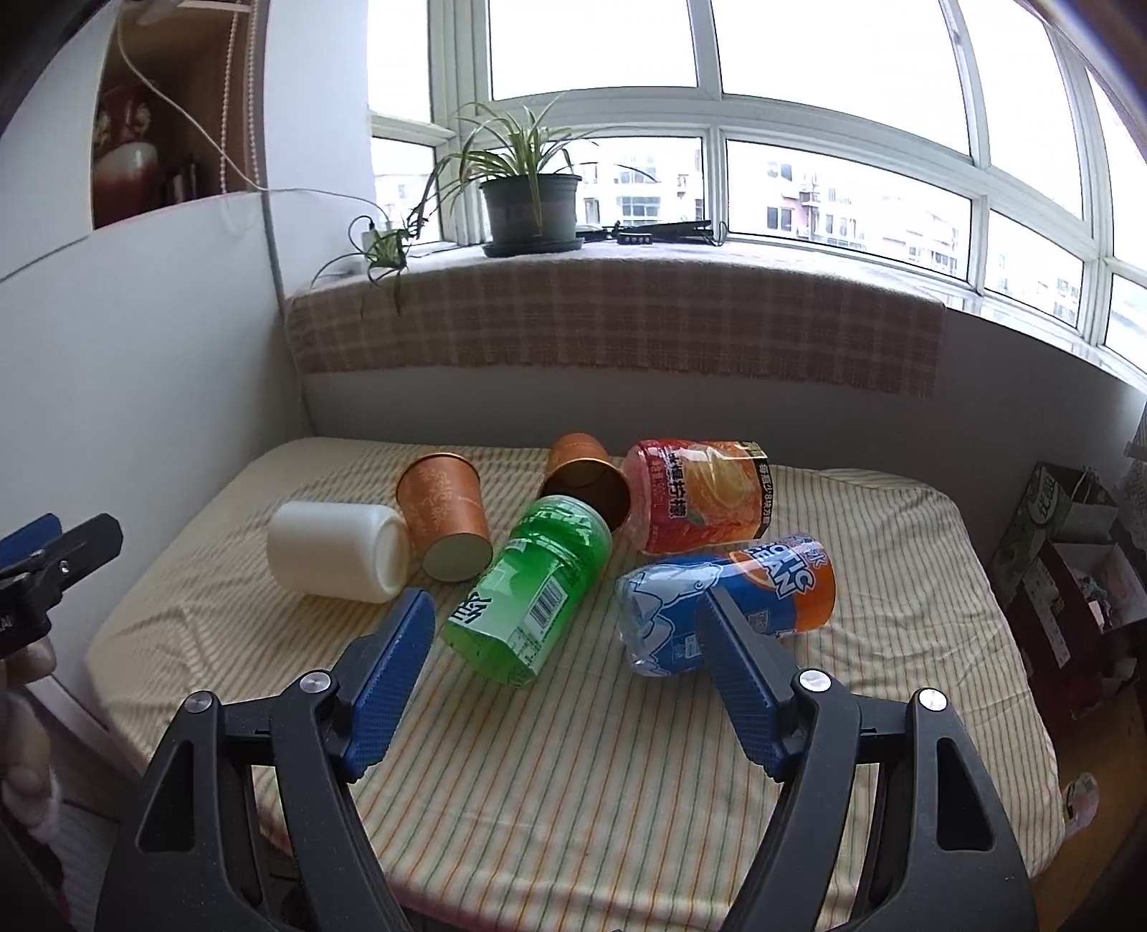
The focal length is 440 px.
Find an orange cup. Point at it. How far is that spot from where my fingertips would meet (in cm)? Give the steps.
Where the fingertips would meet: pixel (568, 598), depth ≈ 12.9 cm
Orange cup: pixel (439, 487), depth ≈ 31.7 cm
Forward = object depth − fingertip depth = 31.7 − 12.9 = 18.8 cm
Right of the fingertips ≈ -9.3 cm
Down from the fingertips ≈ -2.9 cm
Distance = √(forward² + right² + down²) = √(18.8² + (-9.3)² + (-2.9)²) = 21.2 cm
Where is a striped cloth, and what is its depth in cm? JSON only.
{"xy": [595, 797], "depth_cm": 18.0}
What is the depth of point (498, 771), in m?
0.194
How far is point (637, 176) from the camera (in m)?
1.008
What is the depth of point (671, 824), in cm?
16.2
